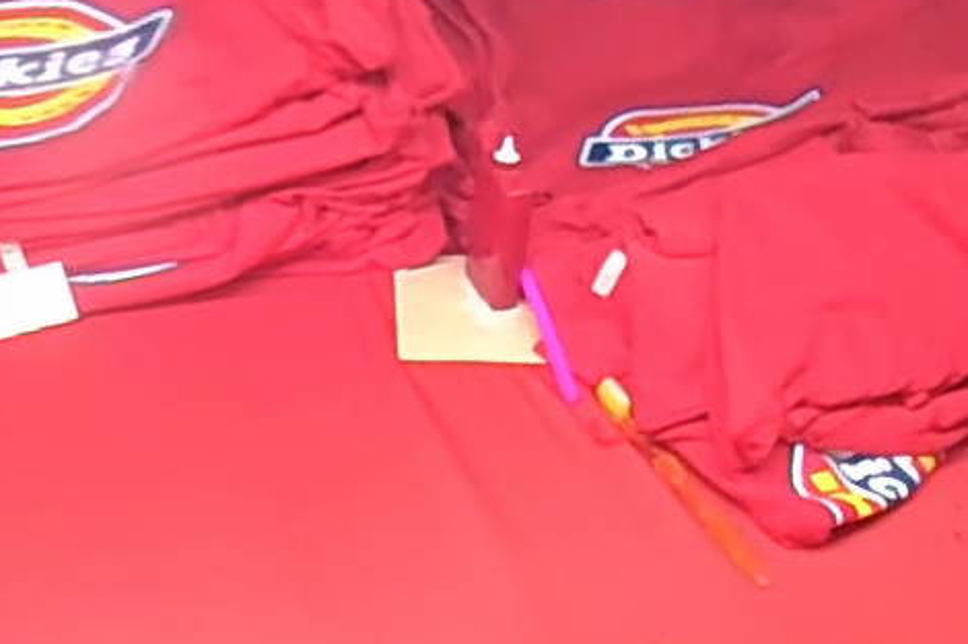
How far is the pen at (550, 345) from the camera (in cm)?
85.4
